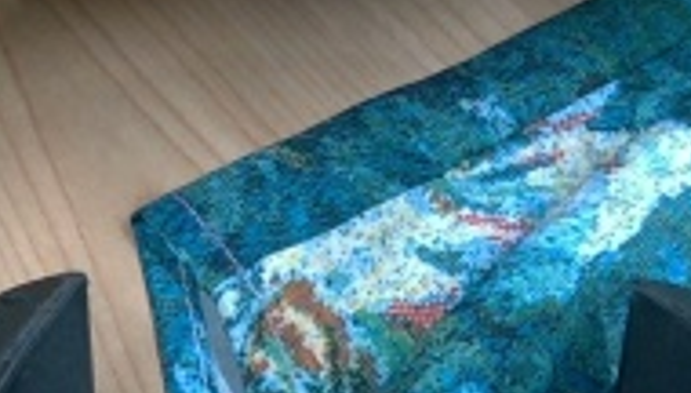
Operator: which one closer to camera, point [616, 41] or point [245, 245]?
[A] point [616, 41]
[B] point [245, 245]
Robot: B
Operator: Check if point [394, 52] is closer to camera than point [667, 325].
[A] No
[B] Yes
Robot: A
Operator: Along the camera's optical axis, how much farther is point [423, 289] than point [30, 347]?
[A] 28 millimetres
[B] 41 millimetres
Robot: B
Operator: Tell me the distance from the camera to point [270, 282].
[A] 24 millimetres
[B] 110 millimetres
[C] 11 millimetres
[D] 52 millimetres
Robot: B
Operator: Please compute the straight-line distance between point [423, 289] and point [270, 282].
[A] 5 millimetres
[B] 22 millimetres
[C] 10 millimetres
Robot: B
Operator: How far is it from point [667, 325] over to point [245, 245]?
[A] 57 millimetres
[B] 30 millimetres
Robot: A
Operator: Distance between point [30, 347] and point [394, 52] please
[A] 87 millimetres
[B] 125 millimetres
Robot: A
